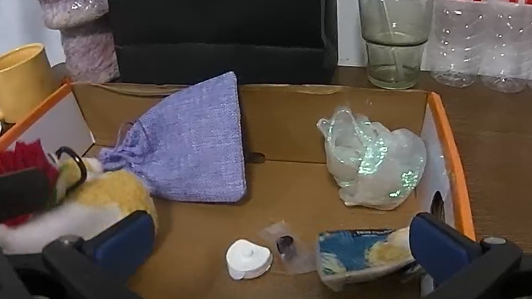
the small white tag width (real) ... 3 cm
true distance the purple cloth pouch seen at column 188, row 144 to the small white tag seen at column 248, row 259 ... 10 cm
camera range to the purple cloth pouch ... 30 cm
